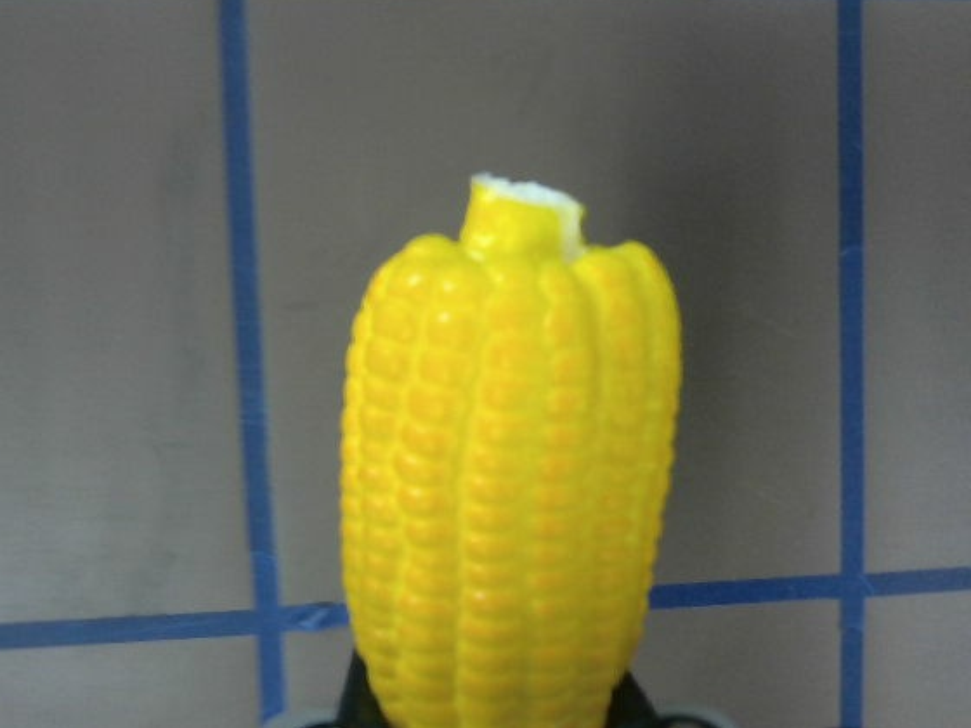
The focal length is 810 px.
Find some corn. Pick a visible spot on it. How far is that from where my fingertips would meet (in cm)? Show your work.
Where the fingertips would meet: pixel (479, 670), depth ≈ 16.0 cm
Corn: pixel (510, 394), depth ≈ 10.1 cm
Ahead = object depth - fingertip depth = 10.1 - 16.0 = -5.9 cm
Right of the fingertips ≈ -0.1 cm
Down from the fingertips ≈ -5.6 cm
Distance = sqrt(ahead^2 + right^2 + down^2) = sqrt((-5.9)^2 + (-0.1)^2 + (-5.6)^2) = 8.1 cm
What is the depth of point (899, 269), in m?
0.32
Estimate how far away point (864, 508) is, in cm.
32.5
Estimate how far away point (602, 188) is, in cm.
30.6
